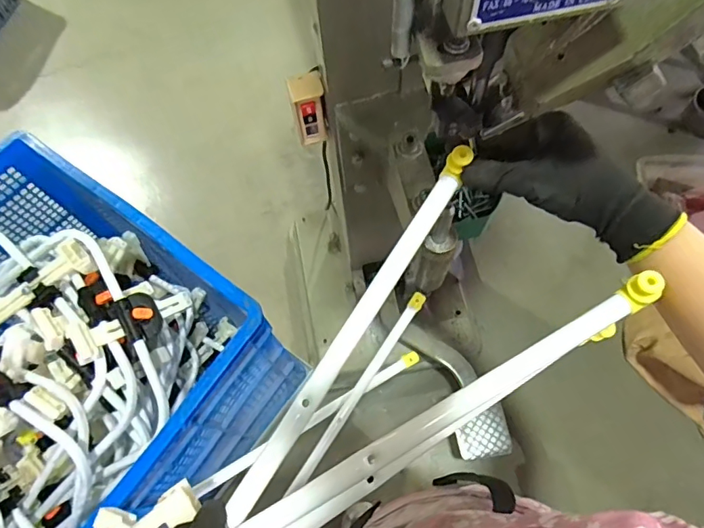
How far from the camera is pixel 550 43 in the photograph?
11.25 inches

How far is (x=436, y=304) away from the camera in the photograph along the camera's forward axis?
133.0 centimetres

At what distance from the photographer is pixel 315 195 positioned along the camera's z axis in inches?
64.09

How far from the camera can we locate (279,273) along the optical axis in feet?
5.007

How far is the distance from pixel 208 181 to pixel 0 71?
1091mm

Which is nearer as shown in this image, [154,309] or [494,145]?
[494,145]

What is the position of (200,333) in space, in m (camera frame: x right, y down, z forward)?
(-0.377, 0.173, 1.212)

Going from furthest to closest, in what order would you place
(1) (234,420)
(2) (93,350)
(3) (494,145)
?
(1) (234,420) > (2) (93,350) > (3) (494,145)

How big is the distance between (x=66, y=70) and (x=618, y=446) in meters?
2.509

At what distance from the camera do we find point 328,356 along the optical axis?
1.177 feet

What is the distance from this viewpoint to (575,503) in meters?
1.246

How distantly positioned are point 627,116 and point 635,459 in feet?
3.824

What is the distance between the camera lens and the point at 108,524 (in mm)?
496

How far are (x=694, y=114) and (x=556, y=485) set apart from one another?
4.390ft

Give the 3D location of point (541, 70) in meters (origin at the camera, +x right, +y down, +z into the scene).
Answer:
(0.113, -0.116, 0.291)

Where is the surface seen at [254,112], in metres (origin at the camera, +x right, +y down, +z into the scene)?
(-0.368, -0.573, 1.845)

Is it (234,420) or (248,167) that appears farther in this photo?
(248,167)

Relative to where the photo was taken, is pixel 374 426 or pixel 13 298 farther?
pixel 374 426

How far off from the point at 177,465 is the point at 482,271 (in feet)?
3.313

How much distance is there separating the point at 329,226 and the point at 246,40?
101.4cm

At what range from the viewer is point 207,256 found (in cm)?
151.8

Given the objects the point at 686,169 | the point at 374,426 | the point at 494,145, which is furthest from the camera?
the point at 686,169

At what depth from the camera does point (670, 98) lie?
172.9 cm
